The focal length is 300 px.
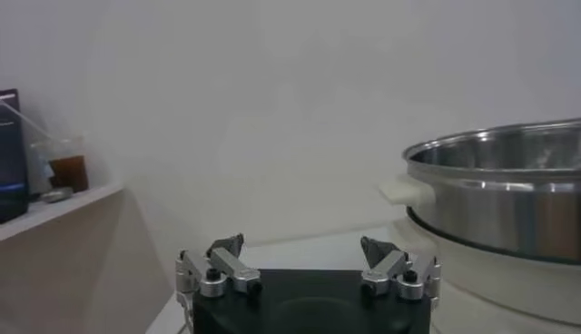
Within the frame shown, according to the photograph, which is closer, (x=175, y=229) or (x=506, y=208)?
(x=506, y=208)

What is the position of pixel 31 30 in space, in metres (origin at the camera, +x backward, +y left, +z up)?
(-0.672, 0.591, 0.314)

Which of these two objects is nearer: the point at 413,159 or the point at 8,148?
the point at 413,159

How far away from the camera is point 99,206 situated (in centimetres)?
73.6

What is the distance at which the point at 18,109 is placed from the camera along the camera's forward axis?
689mm

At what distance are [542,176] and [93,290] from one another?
3.131 ft

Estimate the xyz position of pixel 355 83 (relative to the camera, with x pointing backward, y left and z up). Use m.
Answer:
(-0.661, -0.141, 0.188)

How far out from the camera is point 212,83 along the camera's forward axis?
26.53 inches

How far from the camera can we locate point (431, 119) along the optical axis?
2.186 feet

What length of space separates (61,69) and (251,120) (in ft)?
1.504

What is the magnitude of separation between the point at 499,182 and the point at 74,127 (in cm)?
83.7

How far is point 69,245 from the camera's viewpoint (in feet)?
2.487

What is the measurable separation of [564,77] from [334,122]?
0.502 m

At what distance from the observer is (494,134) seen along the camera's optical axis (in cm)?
43.5

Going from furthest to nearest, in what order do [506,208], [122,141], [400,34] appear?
[122,141] → [400,34] → [506,208]

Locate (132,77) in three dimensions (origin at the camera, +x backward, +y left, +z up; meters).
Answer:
(-0.680, 0.364, 0.209)

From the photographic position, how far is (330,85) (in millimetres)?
664

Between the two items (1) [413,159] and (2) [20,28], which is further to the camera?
(2) [20,28]

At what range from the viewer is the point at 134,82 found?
2.236 ft

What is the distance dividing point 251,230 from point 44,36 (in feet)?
2.128

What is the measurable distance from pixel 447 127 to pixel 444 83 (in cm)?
9.8

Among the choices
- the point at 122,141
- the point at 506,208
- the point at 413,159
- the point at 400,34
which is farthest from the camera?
the point at 122,141

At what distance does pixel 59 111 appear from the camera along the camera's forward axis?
0.701m
